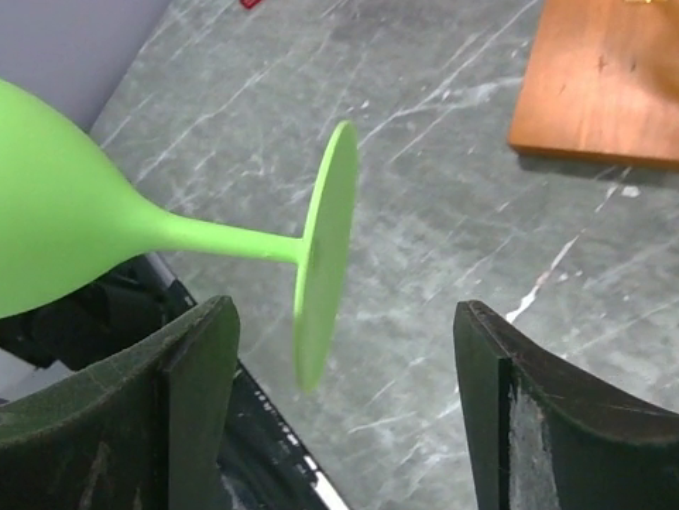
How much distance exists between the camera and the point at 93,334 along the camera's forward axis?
43.3cm

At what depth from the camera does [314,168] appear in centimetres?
47.2

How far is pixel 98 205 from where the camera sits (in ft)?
0.559

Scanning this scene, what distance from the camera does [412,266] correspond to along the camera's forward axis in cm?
40.2

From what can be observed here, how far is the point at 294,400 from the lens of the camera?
0.432 m

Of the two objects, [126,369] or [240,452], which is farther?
[240,452]

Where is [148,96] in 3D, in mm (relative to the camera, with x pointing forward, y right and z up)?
(624, -193, 160)

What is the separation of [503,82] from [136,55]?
1.398 ft

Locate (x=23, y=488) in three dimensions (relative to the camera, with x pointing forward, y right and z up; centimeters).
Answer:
(5.9, -3.0, -2.2)

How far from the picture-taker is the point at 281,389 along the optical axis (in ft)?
1.447

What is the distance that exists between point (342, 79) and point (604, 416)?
432mm

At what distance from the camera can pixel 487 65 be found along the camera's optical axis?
40.4 cm

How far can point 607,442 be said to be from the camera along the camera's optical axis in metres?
0.057

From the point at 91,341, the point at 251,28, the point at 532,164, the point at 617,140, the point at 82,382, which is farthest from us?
the point at 251,28

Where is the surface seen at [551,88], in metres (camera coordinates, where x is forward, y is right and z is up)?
(0.352, 0.125, 0.098)

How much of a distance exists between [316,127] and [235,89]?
0.112 m

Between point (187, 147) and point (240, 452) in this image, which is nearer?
point (240, 452)

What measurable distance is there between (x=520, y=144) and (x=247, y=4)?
0.325 meters

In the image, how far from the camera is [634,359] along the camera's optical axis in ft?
1.028

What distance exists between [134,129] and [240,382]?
30.4cm

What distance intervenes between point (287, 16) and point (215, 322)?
459mm

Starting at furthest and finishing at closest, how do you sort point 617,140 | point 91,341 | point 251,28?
1. point 251,28
2. point 91,341
3. point 617,140

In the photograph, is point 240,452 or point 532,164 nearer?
point 532,164
